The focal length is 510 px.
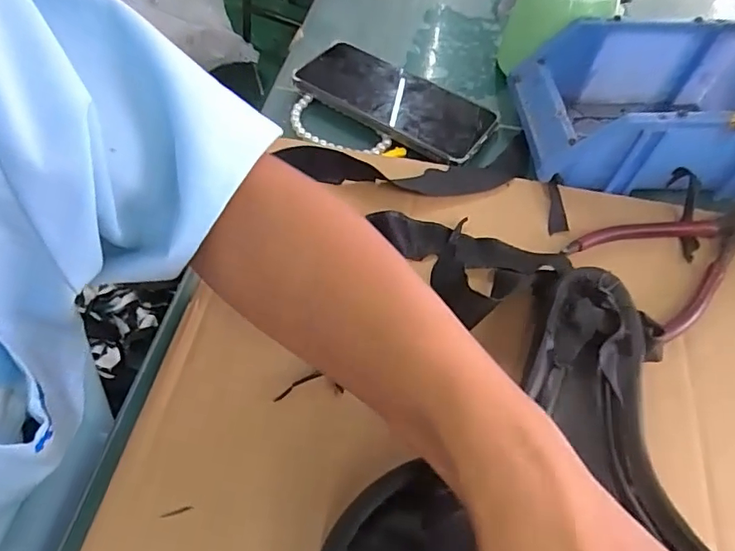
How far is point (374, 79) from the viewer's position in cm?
43.0

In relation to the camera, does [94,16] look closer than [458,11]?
Yes

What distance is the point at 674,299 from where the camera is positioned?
1.096 feet

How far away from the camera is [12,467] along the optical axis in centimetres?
22.4

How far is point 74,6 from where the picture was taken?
0.563 feet

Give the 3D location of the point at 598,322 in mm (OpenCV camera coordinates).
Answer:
(121, 24, 277)

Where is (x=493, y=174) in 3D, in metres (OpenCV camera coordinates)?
(0.095, -0.077, 0.388)

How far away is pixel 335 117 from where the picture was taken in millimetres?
423

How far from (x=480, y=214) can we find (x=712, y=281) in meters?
0.15

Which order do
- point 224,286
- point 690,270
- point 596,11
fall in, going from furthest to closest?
point 596,11 → point 690,270 → point 224,286

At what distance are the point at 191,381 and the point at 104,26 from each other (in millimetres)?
189

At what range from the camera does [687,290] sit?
0.34 meters

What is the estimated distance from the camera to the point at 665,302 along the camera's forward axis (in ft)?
1.10

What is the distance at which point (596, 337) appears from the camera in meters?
0.27

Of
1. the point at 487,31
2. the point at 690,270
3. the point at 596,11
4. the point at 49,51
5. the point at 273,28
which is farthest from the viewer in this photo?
the point at 273,28

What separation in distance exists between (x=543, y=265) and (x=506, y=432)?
175mm

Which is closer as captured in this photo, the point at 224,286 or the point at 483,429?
the point at 483,429

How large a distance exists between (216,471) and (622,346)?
0.739ft

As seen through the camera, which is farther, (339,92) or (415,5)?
(415,5)

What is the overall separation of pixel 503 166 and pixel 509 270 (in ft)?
0.36

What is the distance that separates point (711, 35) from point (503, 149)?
182 millimetres

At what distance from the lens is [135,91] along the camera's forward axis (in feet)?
0.63

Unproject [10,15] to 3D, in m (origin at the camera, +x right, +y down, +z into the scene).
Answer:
(-0.111, -0.081, 0.148)
